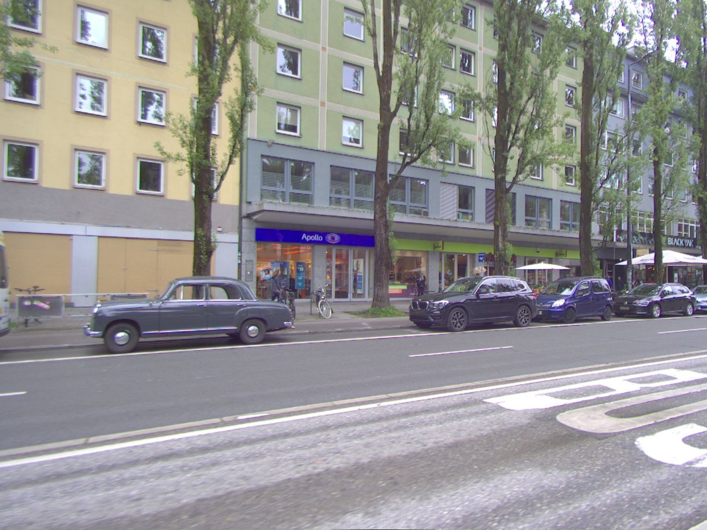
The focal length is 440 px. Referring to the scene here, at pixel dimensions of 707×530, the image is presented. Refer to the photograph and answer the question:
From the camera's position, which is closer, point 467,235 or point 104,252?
point 104,252

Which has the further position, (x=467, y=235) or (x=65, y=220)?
(x=467, y=235)

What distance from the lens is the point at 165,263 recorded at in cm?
1997

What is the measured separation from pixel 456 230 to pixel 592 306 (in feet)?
36.0

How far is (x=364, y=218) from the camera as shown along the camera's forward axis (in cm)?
2262

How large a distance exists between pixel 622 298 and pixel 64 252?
921 inches

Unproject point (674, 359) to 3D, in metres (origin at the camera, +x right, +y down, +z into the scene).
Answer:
(5.38, 1.52, 6.91)

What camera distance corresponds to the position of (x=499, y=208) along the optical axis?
69.1ft

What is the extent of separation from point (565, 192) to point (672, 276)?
16.3 m

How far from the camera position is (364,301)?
22256 mm

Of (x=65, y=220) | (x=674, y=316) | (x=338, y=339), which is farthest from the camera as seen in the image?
(x=65, y=220)

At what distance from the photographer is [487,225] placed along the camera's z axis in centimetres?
2568

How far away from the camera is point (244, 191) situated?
70.6 ft

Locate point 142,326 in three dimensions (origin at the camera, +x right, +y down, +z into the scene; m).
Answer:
(-4.40, 1.24, 9.45)

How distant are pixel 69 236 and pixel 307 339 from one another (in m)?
13.3

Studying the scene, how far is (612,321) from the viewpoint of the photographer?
1481 centimetres

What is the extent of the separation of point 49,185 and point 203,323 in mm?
12755

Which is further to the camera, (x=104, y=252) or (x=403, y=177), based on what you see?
(x=403, y=177)

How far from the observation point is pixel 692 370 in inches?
239

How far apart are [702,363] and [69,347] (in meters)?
12.2

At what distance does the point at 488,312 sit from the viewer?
1359 cm

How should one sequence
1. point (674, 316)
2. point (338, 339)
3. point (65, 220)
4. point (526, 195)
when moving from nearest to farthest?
point (338, 339)
point (674, 316)
point (65, 220)
point (526, 195)

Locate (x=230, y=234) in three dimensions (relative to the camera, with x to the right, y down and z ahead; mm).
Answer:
(-5778, -1402, 21083)
